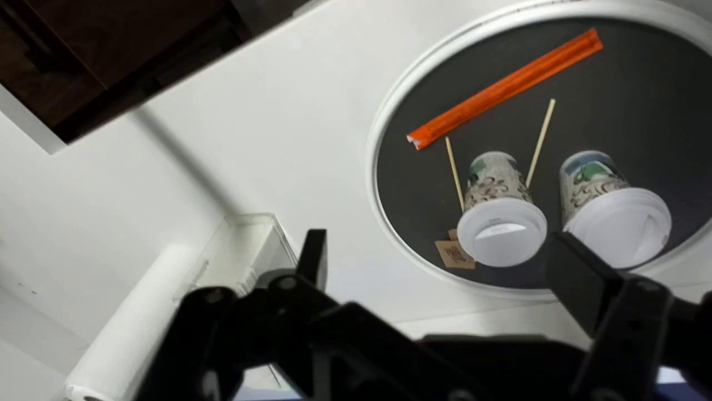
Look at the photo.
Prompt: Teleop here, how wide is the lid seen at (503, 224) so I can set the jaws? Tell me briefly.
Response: roughly 8.8 centimetres

